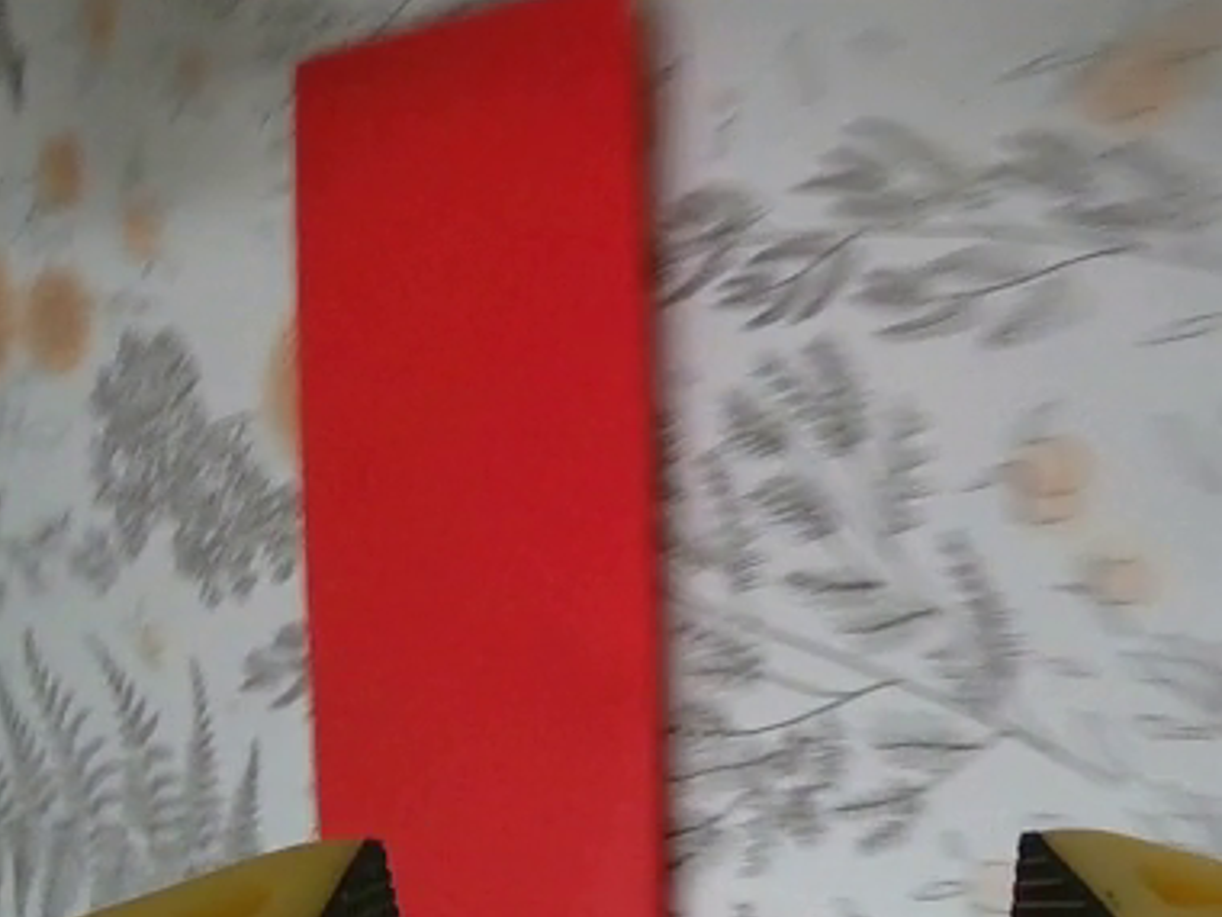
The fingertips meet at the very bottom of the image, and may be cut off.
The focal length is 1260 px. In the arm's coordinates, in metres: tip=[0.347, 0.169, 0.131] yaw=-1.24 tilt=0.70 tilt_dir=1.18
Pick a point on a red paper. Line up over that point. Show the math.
Red paper: pixel (471, 149)
Going straight down, the gripper lands at: (1112, 642)
Gap right in the image ~ -0.120 m
Gap up in the image ~ 0.090 m
Image right, in the arm's axes = (cos(yaw), sin(yaw)) = (cos(-1.24), sin(-1.24)) = (0.325, -0.946)
Image up, in the arm's axes = (-sin(yaw), cos(yaw)) = (0.946, 0.325)
Move = gap right * image right + gap up * image up = -0.120 * (0.325, -0.946) + 0.090 * (0.946, 0.325) = (0.046, 0.143) m
New position = tip + move = (0.347, 0.169) + (0.046, 0.143) = (0.393, 0.312) m
Length of the move = sqrt(0.046**2 + 0.143**2) = 0.150 m
Lined up before the move (within 0.02 m)? 0.150 >= 0.02, so no
